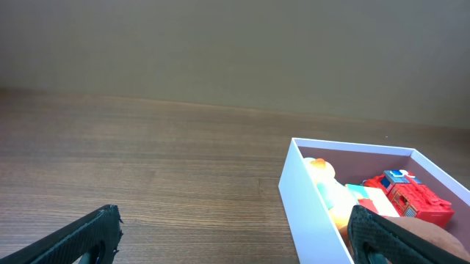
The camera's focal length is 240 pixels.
left or right from the jaws to the red toy at (416, 202): right
approach-axis distance from the gripper tips to the red toy at (416, 202): 14.5 cm
